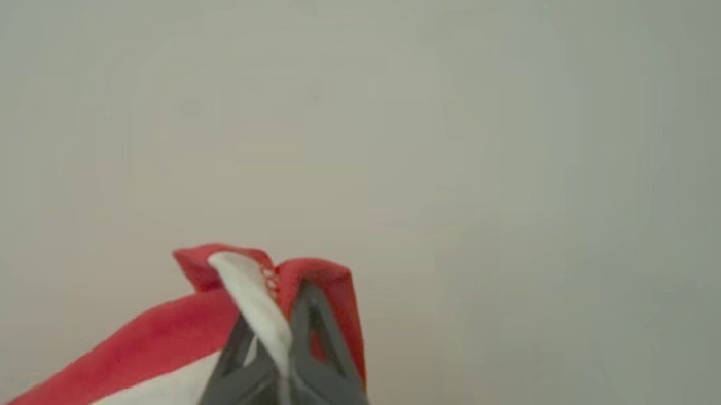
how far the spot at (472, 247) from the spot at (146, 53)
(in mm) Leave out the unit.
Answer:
223
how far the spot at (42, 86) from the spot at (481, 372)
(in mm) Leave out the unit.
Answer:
310
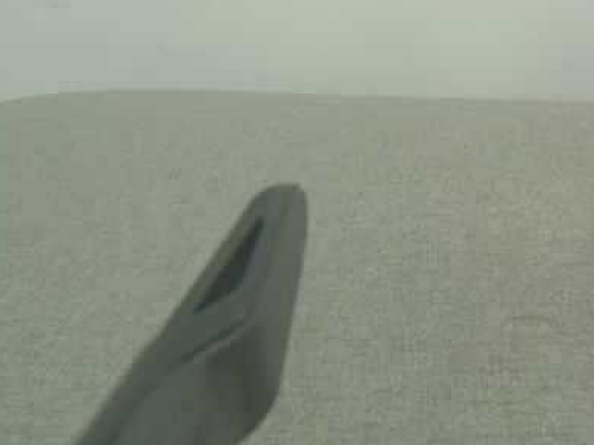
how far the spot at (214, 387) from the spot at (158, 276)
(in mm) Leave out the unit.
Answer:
255
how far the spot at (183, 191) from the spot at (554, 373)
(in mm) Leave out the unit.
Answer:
211
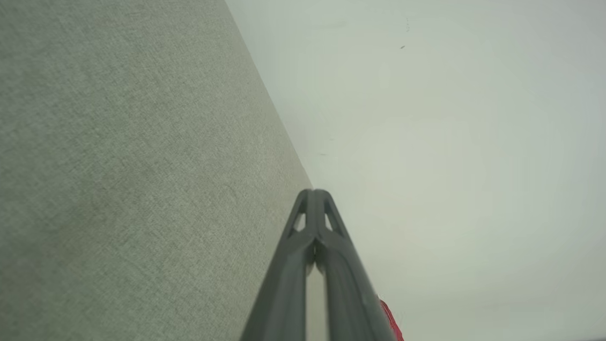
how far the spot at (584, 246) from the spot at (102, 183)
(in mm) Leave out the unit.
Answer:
1078
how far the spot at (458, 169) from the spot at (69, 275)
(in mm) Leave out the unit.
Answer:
754
